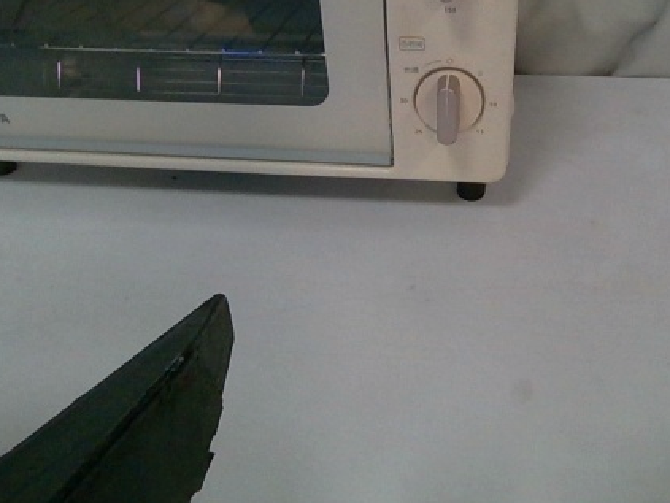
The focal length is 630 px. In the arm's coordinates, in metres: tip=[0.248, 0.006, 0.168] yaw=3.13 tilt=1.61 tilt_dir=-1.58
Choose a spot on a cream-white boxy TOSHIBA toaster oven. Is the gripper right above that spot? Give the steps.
Cream-white boxy TOSHIBA toaster oven: at (234, 121)
Where the gripper would land: below the image
Gap right in the image: about -0.120 m
Gap up in the image: about 0.248 m
Image right, in the arm's axes = (cos(yaw), sin(yaw)) = (cos(3.13), sin(3.13)) = (-1.000, 0.012)
Image up, in the arm's axes = (-sin(yaw), cos(yaw)) = (-0.012, -1.000)
Move = gap right * image right + gap up * image up = -0.120 * (-1.000, 0.012) + 0.248 * (-0.012, -1.000) = (0.117, -0.249) m
New position = tip + move = (0.248, 0.006) + (0.117, -0.249) = (0.365, -0.243) m
Distance to move = sqrt(0.117^2 + (-0.249)^2) = 0.275 m
Lined up (within 0.02 m)? 0.275 >= 0.02, so no
